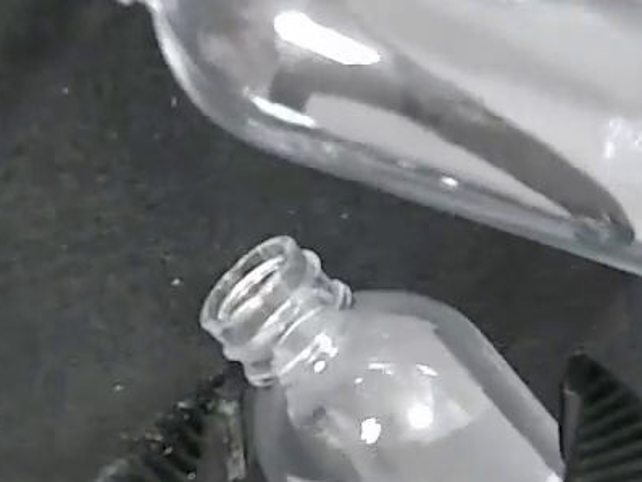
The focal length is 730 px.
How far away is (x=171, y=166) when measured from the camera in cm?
11.4

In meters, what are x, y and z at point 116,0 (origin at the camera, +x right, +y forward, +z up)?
(-0.028, 0.105, 0.033)

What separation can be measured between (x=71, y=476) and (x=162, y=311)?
3.6 cm

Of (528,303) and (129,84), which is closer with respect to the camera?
(129,84)

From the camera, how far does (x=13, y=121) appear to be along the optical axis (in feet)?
0.357

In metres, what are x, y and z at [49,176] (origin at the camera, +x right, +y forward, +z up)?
(-0.041, 0.112, 0.010)

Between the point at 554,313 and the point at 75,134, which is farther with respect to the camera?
the point at 554,313

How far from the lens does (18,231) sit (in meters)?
0.114

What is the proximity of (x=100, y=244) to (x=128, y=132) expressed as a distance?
0.060 ft

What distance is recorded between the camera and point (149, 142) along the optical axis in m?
0.113

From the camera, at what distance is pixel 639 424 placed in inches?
3.94

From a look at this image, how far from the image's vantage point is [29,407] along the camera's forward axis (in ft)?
0.410

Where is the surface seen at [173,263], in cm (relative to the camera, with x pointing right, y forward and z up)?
(-2.4, 12.0, -0.4)

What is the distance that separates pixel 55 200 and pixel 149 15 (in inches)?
1.22

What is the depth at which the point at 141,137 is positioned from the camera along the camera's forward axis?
4.42 inches

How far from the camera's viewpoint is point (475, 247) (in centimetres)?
12.7

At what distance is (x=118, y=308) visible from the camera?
0.121m

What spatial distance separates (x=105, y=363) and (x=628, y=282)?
3.72 inches

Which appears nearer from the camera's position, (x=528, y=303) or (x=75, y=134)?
(x=75, y=134)

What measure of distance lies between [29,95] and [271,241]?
41mm
